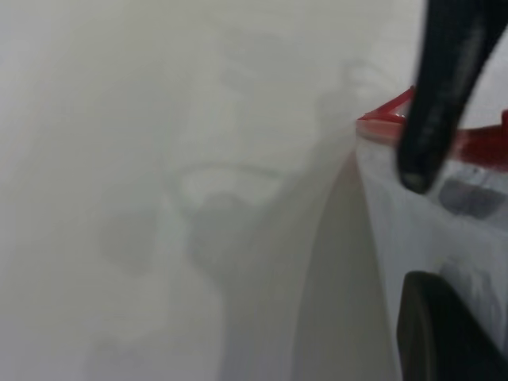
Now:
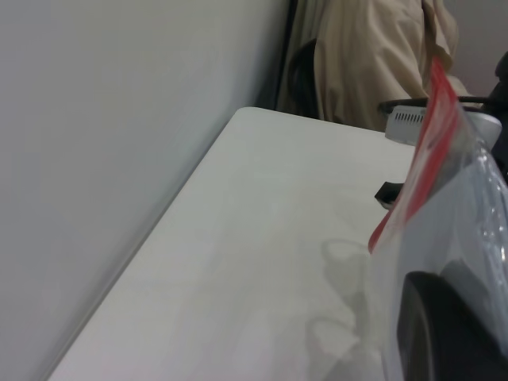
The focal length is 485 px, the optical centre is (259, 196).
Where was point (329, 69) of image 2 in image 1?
out of view
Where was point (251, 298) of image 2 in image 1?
[47, 130]
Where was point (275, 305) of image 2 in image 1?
[88, 138]
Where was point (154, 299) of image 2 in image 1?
out of view
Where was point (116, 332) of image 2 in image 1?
out of view
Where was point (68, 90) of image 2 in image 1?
out of view
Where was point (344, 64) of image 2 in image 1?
out of view
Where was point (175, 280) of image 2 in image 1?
out of view
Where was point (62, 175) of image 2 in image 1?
out of view
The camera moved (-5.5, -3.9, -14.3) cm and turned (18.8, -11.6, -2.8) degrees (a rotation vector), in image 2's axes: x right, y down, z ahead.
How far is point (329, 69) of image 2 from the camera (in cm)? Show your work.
Match in image 1: out of view, so can't triangulate
Depth ~ 90.8 cm
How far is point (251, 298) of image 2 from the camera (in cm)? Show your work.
Match in image 1: (47, 130)
Lens distortion: small
Corrected for the turn = (47, 130) rotated by (-18.8, 11.6, 2.8) degrees = (155, 283)
Parallax in x = 155 - 251 = -96 px
Pixels from centre = 155 - 259 = -104 px
Depth = (focal length * move right - pixels from centre * move ahead) / parallax = (485 * (-5.5) - (-104) * (-14.3)) / (-96) = (-2667.5 - 1487.2) / (-96) = -4154.7 / (-96) = 43.3 cm
